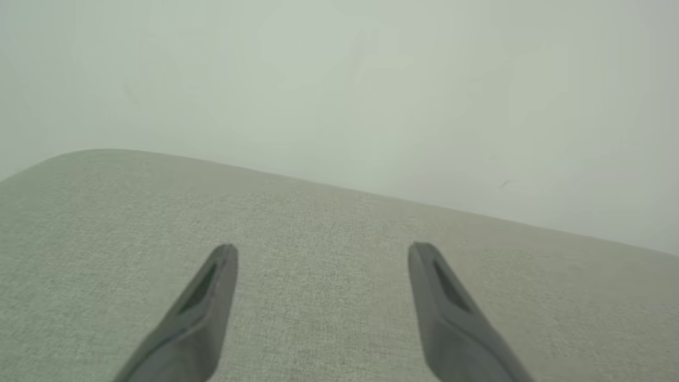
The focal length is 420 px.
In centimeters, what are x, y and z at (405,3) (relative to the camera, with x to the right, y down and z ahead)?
(8.4, -23.9, 57.0)

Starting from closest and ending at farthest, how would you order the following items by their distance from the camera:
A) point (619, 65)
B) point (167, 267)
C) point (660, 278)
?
point (167, 267), point (660, 278), point (619, 65)

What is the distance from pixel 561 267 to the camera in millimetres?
393

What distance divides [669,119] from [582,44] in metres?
0.179

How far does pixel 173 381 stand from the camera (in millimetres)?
68

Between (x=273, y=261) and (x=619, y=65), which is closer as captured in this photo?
(x=273, y=261)

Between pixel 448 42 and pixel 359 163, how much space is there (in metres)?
0.201

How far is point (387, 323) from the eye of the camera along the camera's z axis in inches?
10.55

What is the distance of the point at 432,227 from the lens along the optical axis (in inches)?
16.45

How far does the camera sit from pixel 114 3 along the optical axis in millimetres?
567

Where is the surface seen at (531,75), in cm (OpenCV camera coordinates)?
(26.1, -15.6, 60.1)

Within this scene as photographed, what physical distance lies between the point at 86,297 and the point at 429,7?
1.712 feet

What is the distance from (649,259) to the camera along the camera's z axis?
0.478m

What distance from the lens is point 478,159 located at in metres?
0.645

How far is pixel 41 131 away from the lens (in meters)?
0.627

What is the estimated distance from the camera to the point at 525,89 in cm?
60.7

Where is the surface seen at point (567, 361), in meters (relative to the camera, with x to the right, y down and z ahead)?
(0.152, 0.113, 0.269)

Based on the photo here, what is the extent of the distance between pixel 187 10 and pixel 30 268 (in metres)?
0.427

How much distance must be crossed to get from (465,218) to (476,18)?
28.0cm

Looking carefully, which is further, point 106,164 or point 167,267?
point 106,164

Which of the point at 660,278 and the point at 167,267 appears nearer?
the point at 167,267

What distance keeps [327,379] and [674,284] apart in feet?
1.307

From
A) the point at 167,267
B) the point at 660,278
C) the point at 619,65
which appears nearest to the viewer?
the point at 167,267
